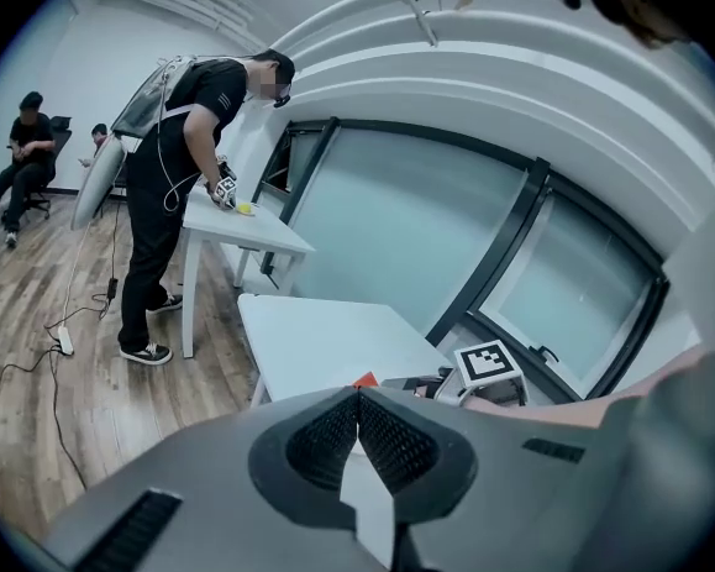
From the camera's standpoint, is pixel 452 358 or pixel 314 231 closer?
pixel 452 358

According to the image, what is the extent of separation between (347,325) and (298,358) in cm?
19.7

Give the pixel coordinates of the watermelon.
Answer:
(366, 381)

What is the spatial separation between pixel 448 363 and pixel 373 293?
674 mm

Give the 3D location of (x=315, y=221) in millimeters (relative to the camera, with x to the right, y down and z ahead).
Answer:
(-349, -540, 1500)

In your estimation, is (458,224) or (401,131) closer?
(458,224)

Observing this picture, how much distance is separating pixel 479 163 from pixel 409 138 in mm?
505

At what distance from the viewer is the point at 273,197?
1.917 m

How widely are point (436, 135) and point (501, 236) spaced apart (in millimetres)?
756

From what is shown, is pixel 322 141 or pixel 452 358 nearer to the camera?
pixel 452 358

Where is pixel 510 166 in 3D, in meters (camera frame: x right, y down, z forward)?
(0.809, -0.642, 0.732)

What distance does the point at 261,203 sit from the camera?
6.784ft

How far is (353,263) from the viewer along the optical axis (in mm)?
1263

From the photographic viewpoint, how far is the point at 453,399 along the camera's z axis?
0.567ft

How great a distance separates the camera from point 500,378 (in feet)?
0.525

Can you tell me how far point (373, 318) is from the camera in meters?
0.598

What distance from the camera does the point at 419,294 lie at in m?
1.008

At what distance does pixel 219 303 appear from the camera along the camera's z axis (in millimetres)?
1242
